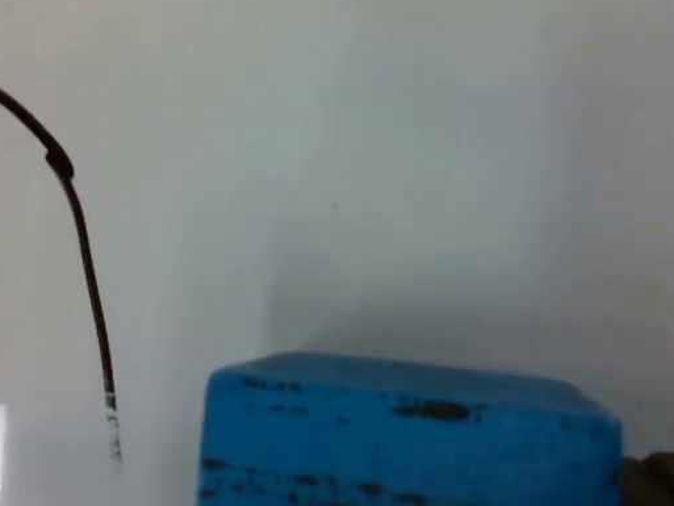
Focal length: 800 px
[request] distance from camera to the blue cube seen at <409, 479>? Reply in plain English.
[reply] Relative to the camera, the blue cube seen at <409, 479> sits at a depth of 0.10 m.
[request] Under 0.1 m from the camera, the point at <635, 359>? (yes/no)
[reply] No.
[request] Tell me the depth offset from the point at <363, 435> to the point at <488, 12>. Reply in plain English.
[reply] In this image, the point at <488, 12> is behind the point at <363, 435> by roughly 0.05 m.
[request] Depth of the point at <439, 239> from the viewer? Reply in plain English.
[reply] Seen from the camera, the point at <439, 239> lies at a depth of 0.15 m.
